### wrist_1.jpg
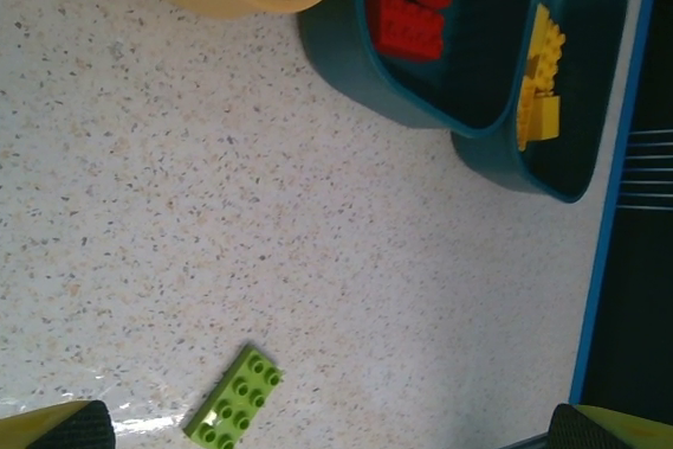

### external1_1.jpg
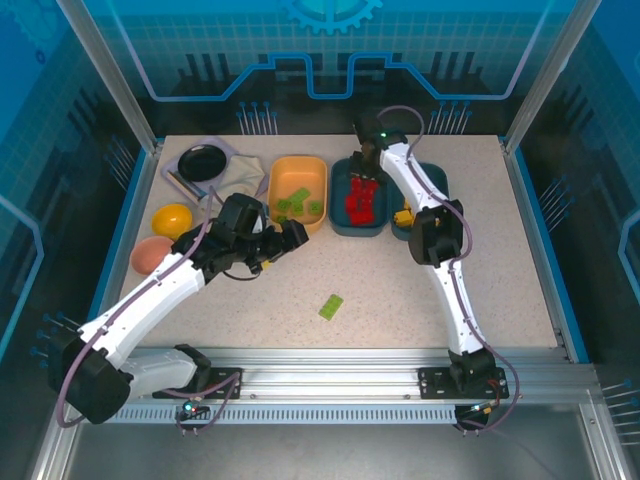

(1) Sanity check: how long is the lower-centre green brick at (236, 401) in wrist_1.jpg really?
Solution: Best guess, 6.4 centimetres.
